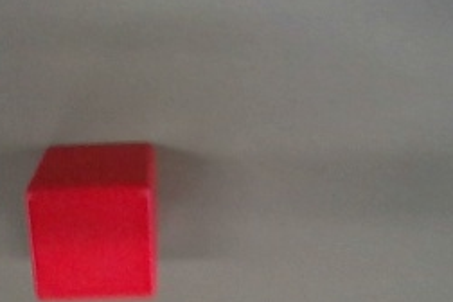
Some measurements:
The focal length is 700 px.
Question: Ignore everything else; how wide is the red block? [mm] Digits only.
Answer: 49

